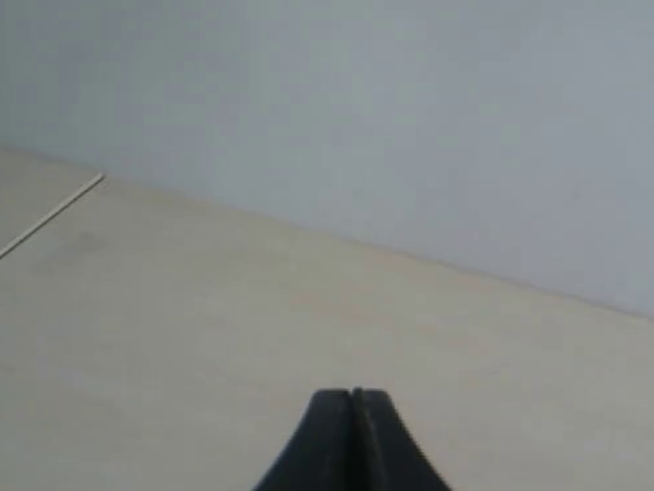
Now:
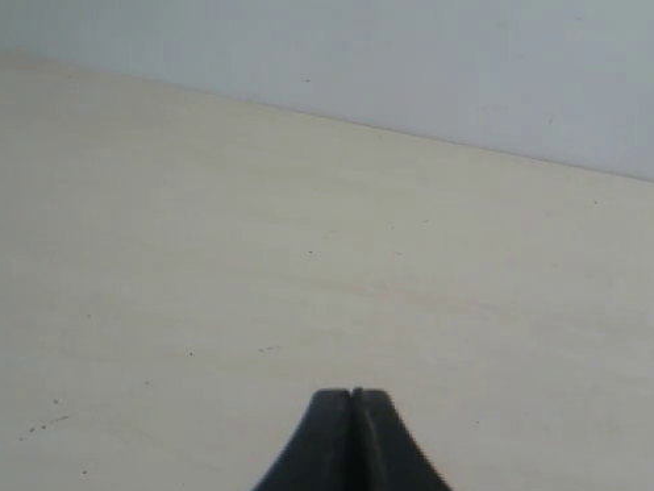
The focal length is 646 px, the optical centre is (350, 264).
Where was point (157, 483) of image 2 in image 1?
out of view
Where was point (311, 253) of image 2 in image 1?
[398, 398]
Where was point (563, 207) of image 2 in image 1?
[636, 358]
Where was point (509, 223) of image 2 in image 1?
[582, 374]
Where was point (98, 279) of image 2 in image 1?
[224, 415]
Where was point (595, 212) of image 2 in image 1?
out of view
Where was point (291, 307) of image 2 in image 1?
hidden
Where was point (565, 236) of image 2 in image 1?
[634, 391]
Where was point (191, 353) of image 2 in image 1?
out of view
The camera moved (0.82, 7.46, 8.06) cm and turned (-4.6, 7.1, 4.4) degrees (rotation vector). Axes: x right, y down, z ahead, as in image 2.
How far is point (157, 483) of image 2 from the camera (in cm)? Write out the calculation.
In image 1: out of view, so can't triangulate
Depth by eye ≈ 29.7 cm
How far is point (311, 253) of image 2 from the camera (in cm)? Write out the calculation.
In image 1: (398, 398)
Lens distortion: small
With the camera's turn undone = (398, 398) rotated by (4.6, -7.1, -4.4) degrees = (326, 343)
Disparity in y = 343 − 253 = 90 px
Pixels from centre = 343 − 264 = 79 px
Depth = (focal length × move down − pixels from centre × move ahead) ÷ disparity = (646 × 7.46 − 79 × 8.06) ÷ 90 = (4819.16 − 636.74) ÷ 90 = 4182.42 ÷ 90 = 46.5 cm
